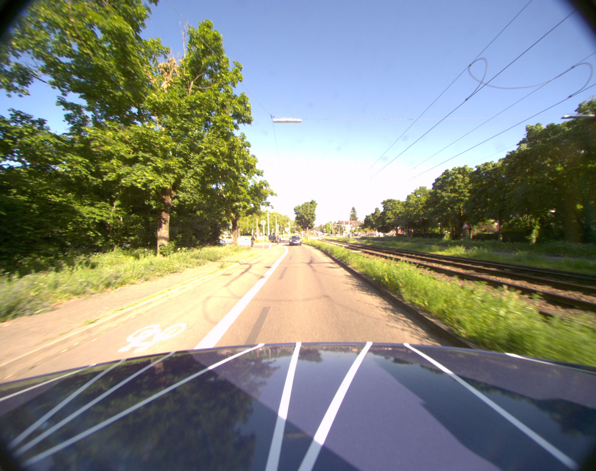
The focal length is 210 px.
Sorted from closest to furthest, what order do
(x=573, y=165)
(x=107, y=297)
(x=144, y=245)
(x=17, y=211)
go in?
(x=107, y=297) → (x=17, y=211) → (x=144, y=245) → (x=573, y=165)

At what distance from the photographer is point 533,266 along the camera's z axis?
917 centimetres

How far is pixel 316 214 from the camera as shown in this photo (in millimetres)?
44168

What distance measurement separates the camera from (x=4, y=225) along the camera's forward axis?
25.0 ft

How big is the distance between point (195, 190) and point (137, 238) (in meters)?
7.27

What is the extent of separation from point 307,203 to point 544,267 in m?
38.5

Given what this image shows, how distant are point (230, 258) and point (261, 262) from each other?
2778 millimetres

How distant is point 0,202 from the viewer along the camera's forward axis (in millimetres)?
7090

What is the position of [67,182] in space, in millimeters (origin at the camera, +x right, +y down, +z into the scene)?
(-12076, -2912, 10927)

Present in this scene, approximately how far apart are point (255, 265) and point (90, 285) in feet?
23.2

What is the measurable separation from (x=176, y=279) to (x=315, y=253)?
13114 millimetres

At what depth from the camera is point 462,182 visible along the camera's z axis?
3477 cm

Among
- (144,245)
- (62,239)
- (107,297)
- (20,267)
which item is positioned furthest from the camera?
(144,245)

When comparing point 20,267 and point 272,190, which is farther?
point 272,190

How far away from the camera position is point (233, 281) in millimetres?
8059

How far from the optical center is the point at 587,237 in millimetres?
18844

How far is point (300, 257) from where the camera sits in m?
15.7

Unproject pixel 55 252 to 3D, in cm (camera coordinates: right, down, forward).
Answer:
(-1074, 65, 921)

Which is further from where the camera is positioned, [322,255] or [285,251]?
[285,251]

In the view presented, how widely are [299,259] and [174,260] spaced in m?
7.93

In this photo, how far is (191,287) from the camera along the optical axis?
22.2ft

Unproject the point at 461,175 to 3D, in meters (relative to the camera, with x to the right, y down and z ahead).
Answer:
(24.84, -9.49, 31.95)
